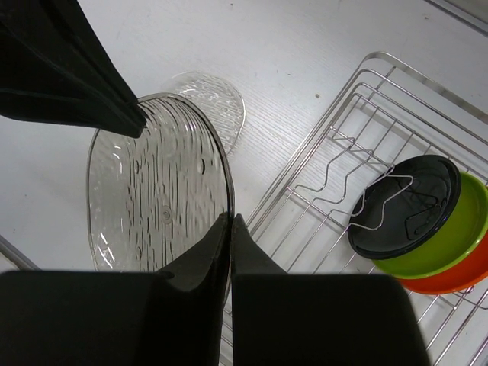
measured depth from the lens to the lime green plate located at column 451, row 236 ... 31.0 cm
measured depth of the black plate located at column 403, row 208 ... 35.5 cm
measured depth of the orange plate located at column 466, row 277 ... 29.4 cm
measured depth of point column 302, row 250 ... 43.8 cm
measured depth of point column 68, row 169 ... 48.5 cm
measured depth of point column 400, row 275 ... 32.8 cm
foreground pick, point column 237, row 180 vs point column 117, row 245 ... point column 117, row 245
